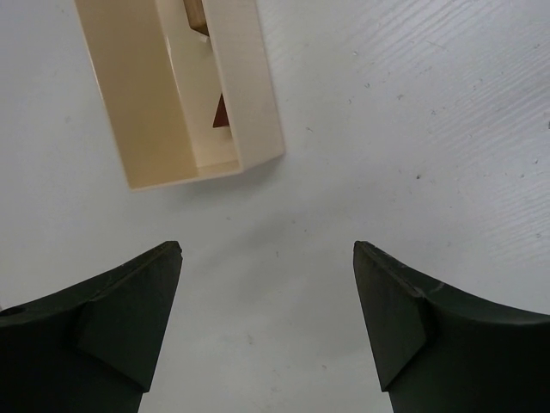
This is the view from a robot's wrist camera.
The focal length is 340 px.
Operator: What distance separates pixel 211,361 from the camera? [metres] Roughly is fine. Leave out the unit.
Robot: 0.30
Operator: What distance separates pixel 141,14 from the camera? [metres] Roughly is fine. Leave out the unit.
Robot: 0.21
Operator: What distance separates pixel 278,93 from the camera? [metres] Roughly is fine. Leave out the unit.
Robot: 0.22
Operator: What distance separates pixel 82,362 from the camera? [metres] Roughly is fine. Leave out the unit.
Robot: 0.08
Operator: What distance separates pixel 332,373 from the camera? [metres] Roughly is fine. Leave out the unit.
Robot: 0.26
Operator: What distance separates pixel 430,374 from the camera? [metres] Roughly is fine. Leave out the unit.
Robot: 0.07
